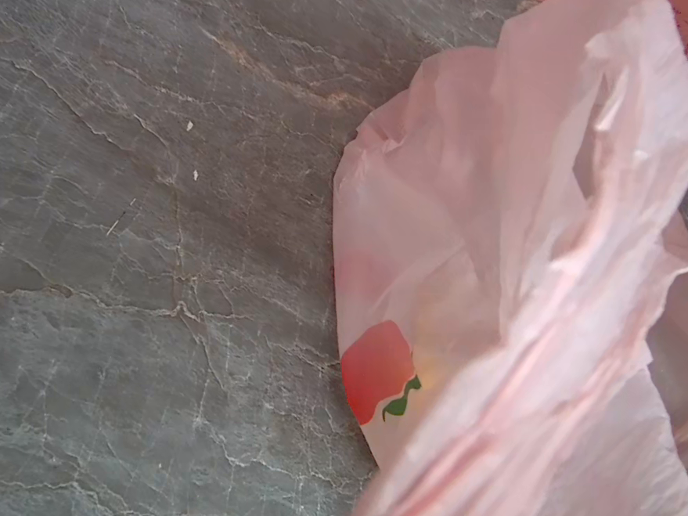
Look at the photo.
How far away does the surface at x=148, y=81 sit from the point where this was shot?
288 mm.
Distance from camera: which is greater, the surface at x=138, y=4 or the surface at x=28, y=20?
The surface at x=138, y=4.
what depth is the surface at x=208, y=359 at
264 mm.
Estimate depth: the surface at x=311, y=63.
366 mm.
Guess how far the surface at x=185, y=74 is from the lens.
304 mm.
What's the depth of the surface at x=189, y=18 in this frame?
318 mm.
Could you work out the distance between the surface at x=311, y=63 and the surface at x=185, y=74?
97 mm.
I need the actual distance from the surface at x=208, y=359 to the surface at x=28, y=20, not the on-screen one.
196 mm.
